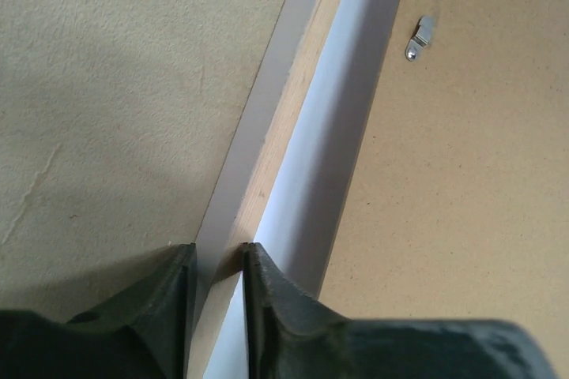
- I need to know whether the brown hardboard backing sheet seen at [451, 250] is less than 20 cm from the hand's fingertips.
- Yes.
